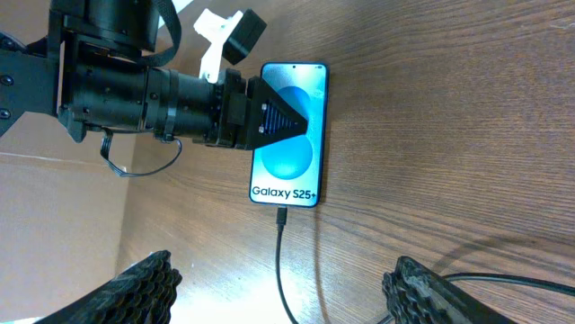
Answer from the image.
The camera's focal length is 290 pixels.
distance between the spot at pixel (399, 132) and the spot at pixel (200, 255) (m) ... 0.38
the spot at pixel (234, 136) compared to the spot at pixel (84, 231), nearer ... spot at pixel (234, 136)
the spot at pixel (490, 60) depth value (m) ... 0.21
